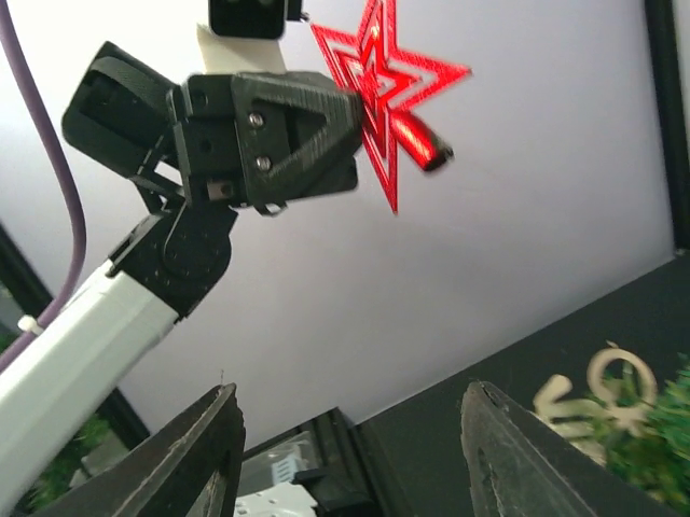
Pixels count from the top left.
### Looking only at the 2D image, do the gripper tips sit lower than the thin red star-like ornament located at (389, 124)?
Yes

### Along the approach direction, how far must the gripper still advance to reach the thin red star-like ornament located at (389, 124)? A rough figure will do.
9 centimeters

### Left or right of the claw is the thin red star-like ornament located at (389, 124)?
Right

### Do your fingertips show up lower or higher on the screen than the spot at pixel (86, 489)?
Higher

